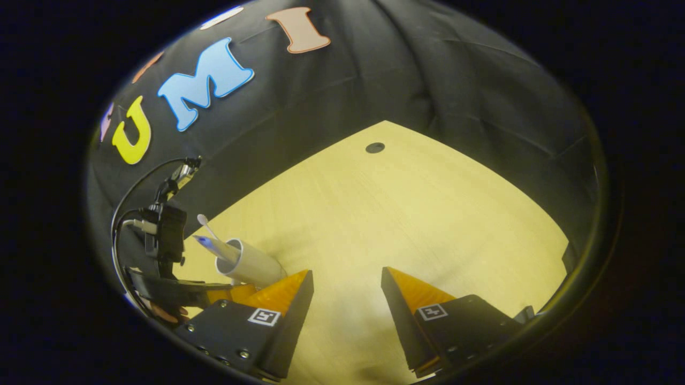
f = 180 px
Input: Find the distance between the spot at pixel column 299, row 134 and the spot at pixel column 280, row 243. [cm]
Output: Roughly 41.8 cm.
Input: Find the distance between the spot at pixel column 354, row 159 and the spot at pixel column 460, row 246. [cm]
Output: Roughly 35.6 cm.
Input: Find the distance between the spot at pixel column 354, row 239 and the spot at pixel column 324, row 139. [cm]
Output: Roughly 45.5 cm.
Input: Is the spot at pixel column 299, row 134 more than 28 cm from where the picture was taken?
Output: yes
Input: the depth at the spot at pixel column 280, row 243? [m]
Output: Estimated at 0.335 m.
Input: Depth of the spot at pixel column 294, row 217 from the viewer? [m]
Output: Somewhere near 0.378 m.
